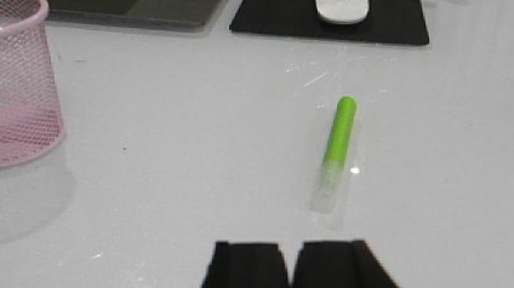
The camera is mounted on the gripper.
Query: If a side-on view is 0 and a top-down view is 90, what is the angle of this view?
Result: About 34°
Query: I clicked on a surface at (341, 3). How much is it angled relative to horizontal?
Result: About 9°
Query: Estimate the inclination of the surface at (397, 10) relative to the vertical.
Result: About 90°
